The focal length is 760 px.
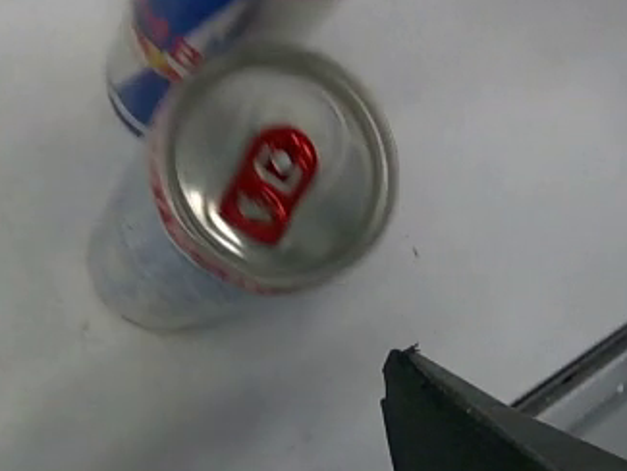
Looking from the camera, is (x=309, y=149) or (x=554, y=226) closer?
(x=309, y=149)

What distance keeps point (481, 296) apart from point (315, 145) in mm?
187

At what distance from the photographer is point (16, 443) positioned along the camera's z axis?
0.25 meters

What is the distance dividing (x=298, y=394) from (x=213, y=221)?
0.507ft

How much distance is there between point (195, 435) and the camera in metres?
0.27

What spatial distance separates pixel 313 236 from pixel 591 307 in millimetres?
229

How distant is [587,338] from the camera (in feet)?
1.15

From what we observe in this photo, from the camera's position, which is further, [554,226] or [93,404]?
[554,226]

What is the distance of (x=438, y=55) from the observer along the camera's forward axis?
1.135ft

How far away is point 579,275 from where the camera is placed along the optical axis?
1.161ft

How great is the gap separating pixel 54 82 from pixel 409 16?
15.8 centimetres

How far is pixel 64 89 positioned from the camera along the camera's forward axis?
278 millimetres

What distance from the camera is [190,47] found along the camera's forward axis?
209 millimetres

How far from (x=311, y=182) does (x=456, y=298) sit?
179 mm

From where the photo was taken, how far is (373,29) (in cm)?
33.5

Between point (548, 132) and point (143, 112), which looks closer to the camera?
point (143, 112)

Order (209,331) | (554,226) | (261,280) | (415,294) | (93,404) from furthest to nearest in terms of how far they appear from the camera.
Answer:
(554,226)
(415,294)
(209,331)
(93,404)
(261,280)

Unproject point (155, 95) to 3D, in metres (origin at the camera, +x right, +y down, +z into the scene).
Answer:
(-0.052, -0.046, 0.245)

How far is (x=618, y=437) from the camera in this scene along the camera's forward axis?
0.34 metres

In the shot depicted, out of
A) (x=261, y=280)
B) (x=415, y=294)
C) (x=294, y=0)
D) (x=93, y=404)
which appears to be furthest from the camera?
(x=415, y=294)

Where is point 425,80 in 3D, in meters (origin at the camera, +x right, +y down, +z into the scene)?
(0.047, -0.067, 0.341)

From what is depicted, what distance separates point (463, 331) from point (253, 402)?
0.318ft

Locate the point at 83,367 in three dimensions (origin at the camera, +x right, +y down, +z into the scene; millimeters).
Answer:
(-83, 48, 263)
